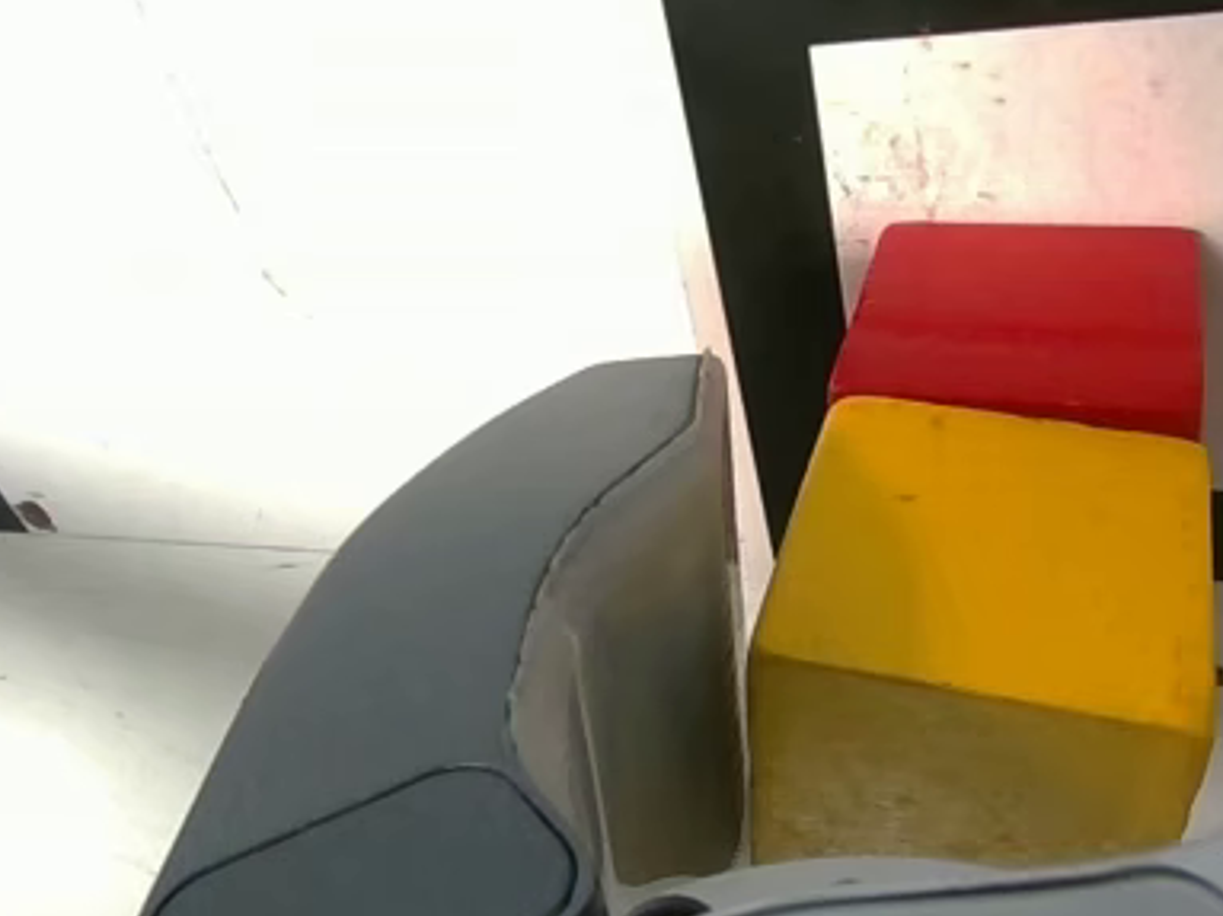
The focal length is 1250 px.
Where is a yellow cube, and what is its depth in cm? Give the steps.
Position in the image: (981, 649)
Opposite edges: (758, 629), (1212, 635)
Apparent size = √((1212 - 758)² + (635 - 629)²) = 454 px
Real size ≈ 3.9 cm
Depth = focal length × real size / apparent size = 1250 × 3.9 / 454 = 10.7 cm
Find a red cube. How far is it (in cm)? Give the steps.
Position in the image: (1074, 323)
Opposite edges: (860, 298), (1202, 336)
Apparent size = √((1202 - 860)² + (336 - 298)²) = 344 px
Real size ≈ 4.0 cm
Depth = focal length × real size / apparent size = 1250 × 4.0 / 344 = 14.5 cm
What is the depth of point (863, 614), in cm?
11.3
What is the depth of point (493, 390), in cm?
20.8
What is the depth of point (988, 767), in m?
0.110
